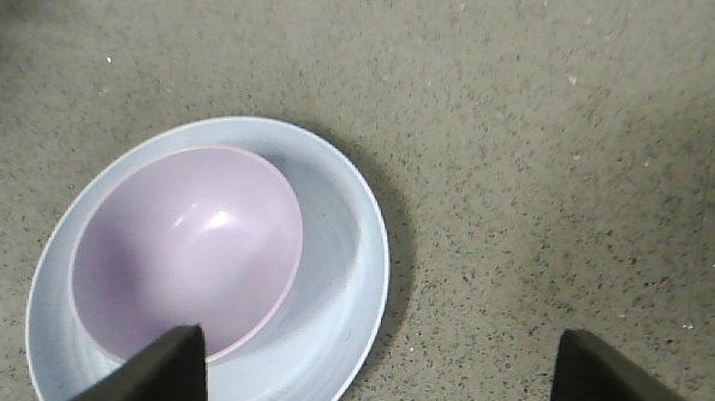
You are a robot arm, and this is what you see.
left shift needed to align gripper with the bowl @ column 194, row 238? yep
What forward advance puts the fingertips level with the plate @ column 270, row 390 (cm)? 18.2
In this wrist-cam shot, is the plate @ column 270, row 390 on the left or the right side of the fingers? left
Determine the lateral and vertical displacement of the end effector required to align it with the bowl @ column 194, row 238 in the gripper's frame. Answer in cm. 12.3 left and 8.0 down
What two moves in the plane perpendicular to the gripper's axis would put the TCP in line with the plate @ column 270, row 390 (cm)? 6.3 left and 14.1 down
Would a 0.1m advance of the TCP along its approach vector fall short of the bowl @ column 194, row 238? yep
